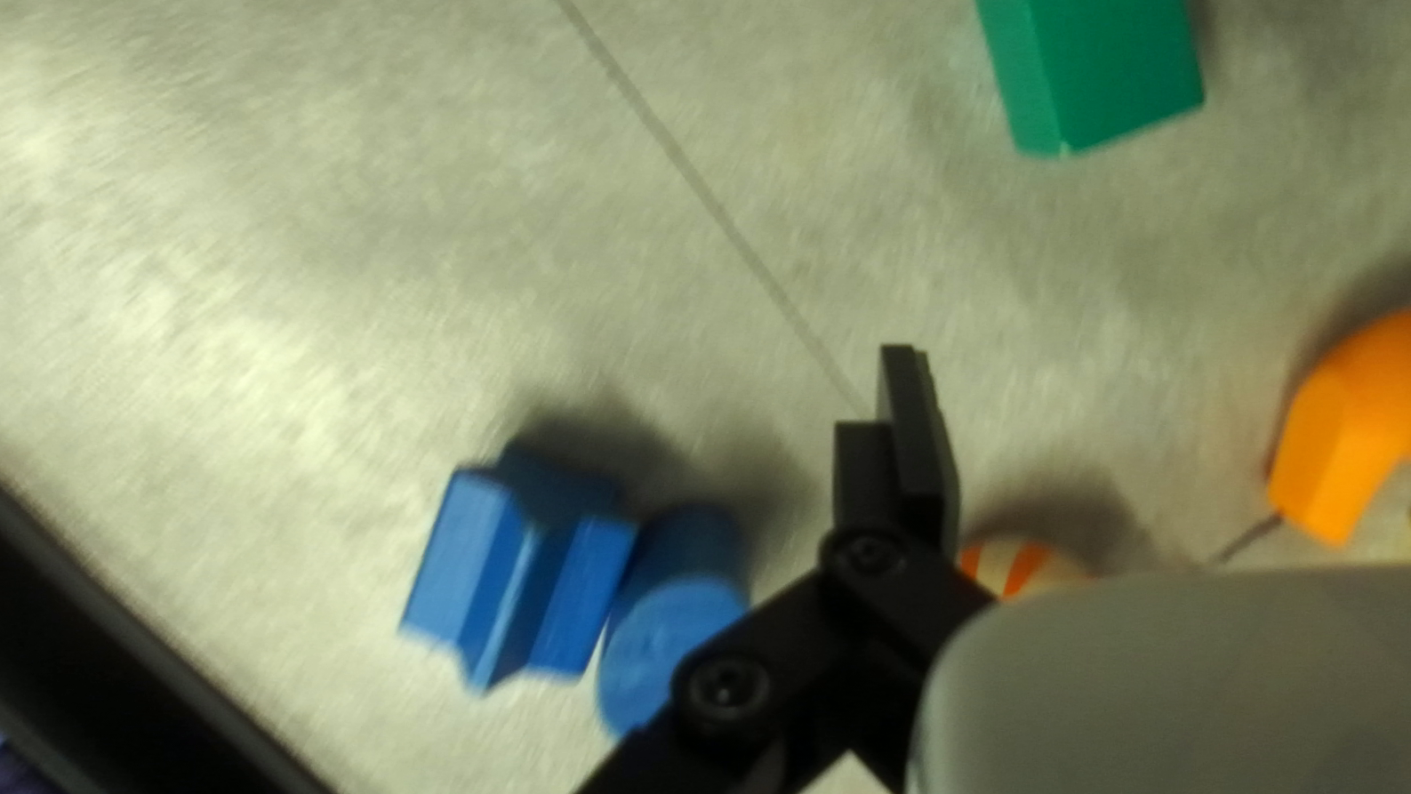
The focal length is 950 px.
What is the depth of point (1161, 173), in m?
0.229
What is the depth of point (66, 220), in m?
0.208
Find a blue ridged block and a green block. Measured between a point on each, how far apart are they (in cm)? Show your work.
Blue ridged block: at (510, 561), depth ≈ 20.2 cm
Green block: at (1100, 36), depth ≈ 18.8 cm
Difference across the image ≈ 16.2 cm
Depth difference = 20.2 - 18.8 = 1.4 cm
Total distance = √(difference across the image² + depth difference²) = √(16.2² + 1.4²) = 16.3 cm
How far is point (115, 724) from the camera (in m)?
0.228
